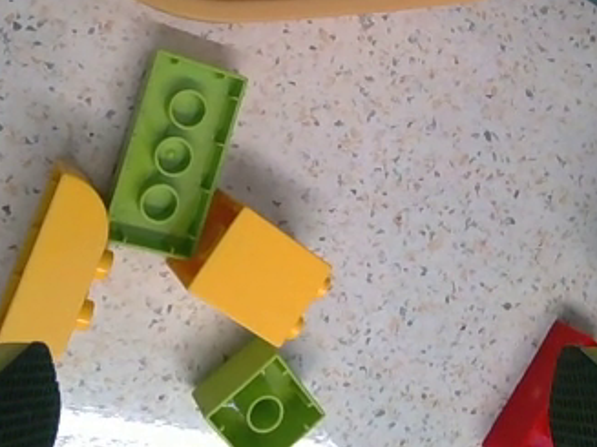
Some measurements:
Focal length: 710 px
Operator: If paint floods the photo upward from the bottom, does the yellow brick at (251, 269) stay clear of it longer than the green brick at (190, 99)?
A: no B: yes
Robot: A
Operator: Ranking the objects by how close they appear to the image's bottom edge, closest first, does the yellow brick at (251, 269) rank above the green brick at (190, 99)?
A: yes B: no
Robot: A
